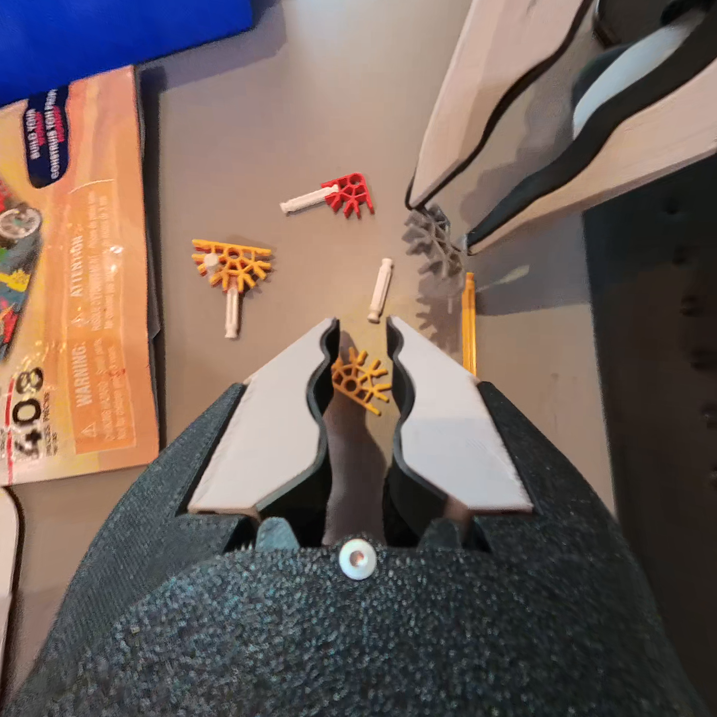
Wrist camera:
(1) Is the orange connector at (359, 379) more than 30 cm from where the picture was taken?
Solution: No.
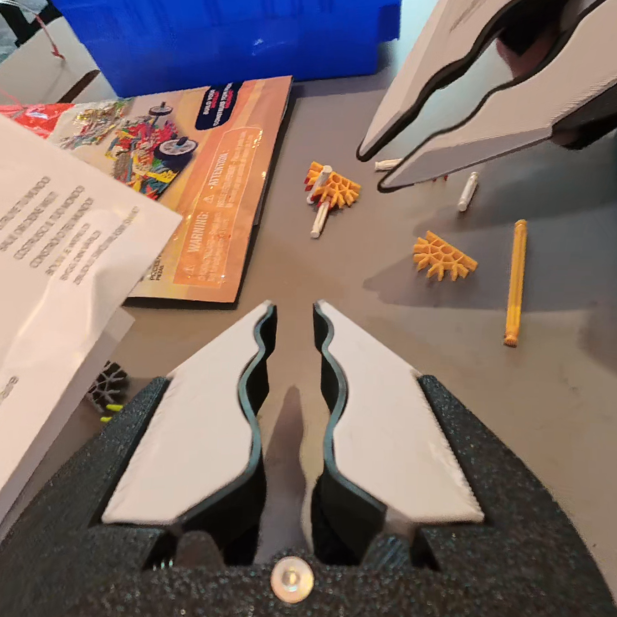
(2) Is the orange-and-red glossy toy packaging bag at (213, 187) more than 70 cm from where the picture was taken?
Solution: No.
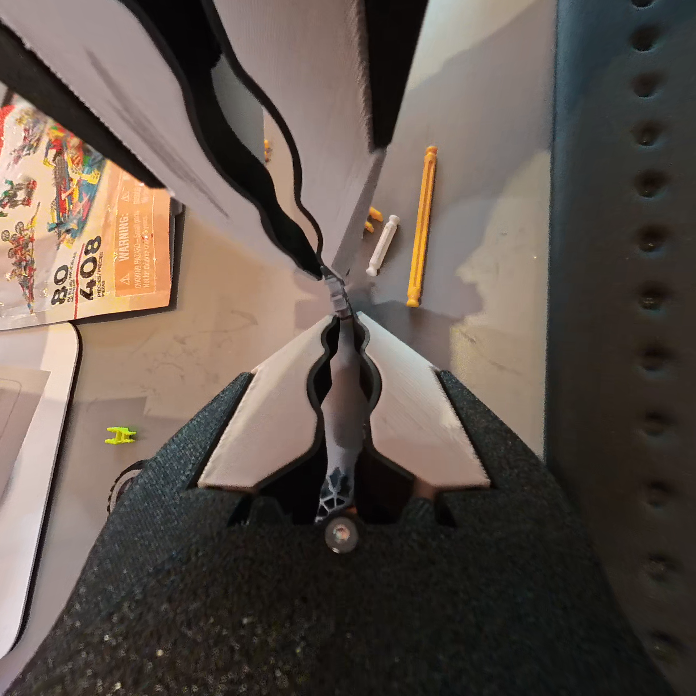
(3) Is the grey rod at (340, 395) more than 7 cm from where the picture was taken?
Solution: Yes.
